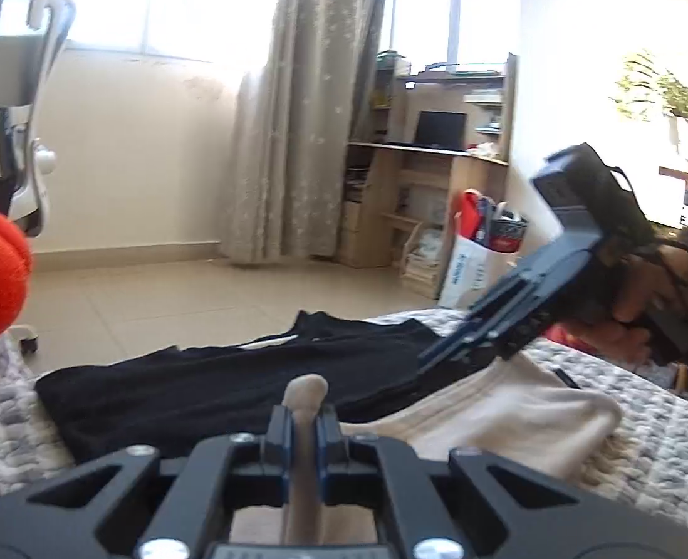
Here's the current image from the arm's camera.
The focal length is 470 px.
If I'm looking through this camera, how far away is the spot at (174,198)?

2.28 metres

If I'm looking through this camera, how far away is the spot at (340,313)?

1.93 metres

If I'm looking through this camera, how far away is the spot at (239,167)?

2.27 metres

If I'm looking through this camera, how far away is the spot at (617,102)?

1.45 metres

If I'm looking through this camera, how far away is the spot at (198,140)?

2.29 metres

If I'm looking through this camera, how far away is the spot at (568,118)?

1.90 metres

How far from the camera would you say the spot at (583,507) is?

0.06 metres

